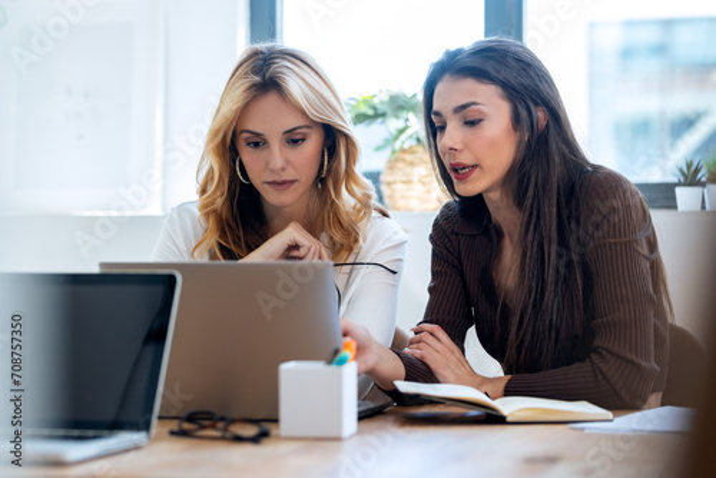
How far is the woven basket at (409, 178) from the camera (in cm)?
288.9
